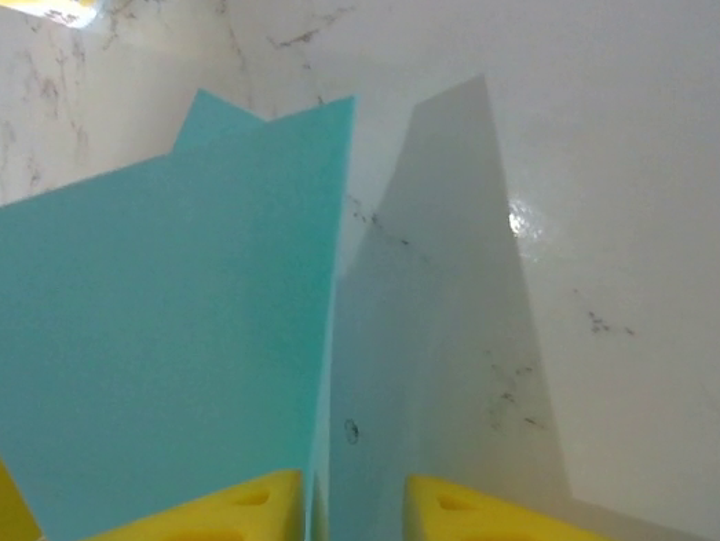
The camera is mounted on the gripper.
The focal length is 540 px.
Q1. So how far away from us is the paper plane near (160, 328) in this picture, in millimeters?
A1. ~103 millimeters

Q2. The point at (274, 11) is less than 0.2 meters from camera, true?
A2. yes

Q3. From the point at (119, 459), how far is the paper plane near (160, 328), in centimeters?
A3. ~2.9 centimeters

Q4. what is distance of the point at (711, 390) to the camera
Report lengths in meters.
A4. ~0.069 meters

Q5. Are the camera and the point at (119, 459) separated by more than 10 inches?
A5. no

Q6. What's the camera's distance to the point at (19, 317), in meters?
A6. ~0.101 meters

